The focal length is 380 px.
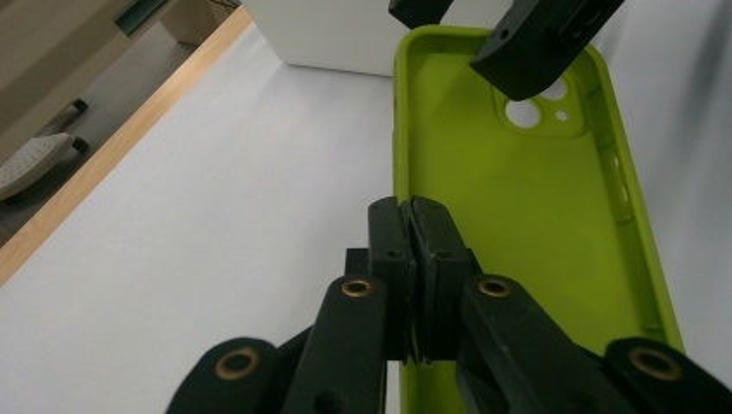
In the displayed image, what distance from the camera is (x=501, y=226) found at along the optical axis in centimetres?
10.1

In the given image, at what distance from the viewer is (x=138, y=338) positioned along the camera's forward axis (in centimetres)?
26.2

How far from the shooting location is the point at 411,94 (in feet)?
0.396

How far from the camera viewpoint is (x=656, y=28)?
262 millimetres

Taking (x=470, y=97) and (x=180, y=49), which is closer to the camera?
(x=470, y=97)

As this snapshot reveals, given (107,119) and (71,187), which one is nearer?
(71,187)

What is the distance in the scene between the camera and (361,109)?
31.4 cm

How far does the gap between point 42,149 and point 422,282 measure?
198.7cm

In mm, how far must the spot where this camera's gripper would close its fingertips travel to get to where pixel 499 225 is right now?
29

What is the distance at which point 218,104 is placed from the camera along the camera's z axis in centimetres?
38.5

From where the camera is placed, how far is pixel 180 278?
0.279 metres

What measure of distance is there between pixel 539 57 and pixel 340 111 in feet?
0.799

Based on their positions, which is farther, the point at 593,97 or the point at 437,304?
the point at 593,97

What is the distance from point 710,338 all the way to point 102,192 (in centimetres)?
46.5

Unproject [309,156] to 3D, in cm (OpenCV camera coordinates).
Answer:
(-4.6, -4.1, 30.4)

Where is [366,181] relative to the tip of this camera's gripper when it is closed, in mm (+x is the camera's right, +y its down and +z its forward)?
(-9, -26, 159)

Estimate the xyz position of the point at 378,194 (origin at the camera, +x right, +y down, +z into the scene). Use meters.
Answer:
(0.009, -0.009, 0.264)

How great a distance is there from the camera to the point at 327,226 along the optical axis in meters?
0.262

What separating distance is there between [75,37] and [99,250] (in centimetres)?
121.4

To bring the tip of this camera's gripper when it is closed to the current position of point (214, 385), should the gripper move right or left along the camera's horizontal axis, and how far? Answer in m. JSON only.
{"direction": "left", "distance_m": 0.031}

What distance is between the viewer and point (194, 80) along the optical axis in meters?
0.464

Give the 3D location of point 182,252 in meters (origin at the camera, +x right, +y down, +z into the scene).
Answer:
(-0.144, 0.036, 0.292)

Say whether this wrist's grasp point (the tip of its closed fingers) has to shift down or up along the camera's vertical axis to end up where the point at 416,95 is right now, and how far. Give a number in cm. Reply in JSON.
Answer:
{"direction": "up", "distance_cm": 4.3}

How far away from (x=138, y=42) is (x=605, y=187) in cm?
249.0

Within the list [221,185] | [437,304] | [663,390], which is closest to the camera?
[663,390]

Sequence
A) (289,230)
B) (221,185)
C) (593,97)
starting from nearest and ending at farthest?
(593,97), (289,230), (221,185)

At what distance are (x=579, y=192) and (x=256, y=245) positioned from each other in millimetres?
220
